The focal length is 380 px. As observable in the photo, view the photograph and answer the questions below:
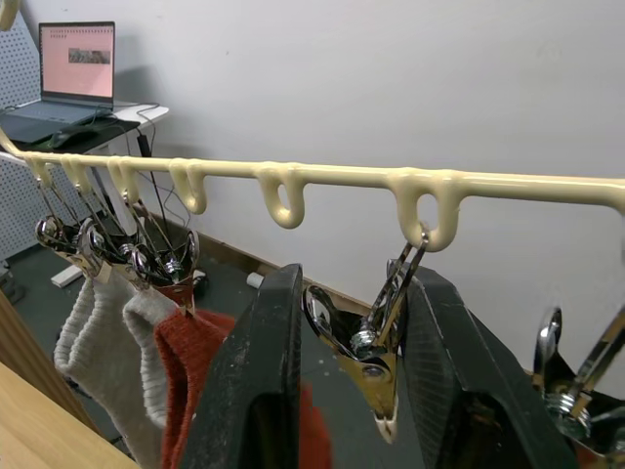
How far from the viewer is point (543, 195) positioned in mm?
70

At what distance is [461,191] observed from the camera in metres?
0.083

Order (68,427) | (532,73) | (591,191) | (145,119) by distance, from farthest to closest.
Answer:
(145,119) → (532,73) → (68,427) → (591,191)

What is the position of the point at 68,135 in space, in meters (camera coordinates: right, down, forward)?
(-0.578, -0.234, 0.902)

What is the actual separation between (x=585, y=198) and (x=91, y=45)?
1.300 metres

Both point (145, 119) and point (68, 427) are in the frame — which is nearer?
point (68, 427)

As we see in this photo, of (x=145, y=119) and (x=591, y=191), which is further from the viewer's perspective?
(x=145, y=119)

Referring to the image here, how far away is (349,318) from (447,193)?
0.035 m

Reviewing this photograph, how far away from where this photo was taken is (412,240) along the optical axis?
92 mm

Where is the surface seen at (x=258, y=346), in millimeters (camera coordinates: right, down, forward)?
(-9, 20, 68)

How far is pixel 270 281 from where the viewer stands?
0.086m

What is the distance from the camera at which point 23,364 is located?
0.497m

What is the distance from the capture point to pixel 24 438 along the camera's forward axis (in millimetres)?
316

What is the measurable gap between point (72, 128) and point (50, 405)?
0.797 metres

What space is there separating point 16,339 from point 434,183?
59.4 cm

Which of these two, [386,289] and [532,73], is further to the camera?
[532,73]

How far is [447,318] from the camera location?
74 mm

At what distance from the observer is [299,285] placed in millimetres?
86

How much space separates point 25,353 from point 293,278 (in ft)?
1.897

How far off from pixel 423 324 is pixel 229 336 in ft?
0.128

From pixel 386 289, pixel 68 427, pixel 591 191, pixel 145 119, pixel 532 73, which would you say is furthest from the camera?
pixel 145 119

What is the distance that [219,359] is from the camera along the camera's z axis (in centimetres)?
6.6

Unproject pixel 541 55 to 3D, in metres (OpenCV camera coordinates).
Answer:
(0.390, -0.301, 0.632)
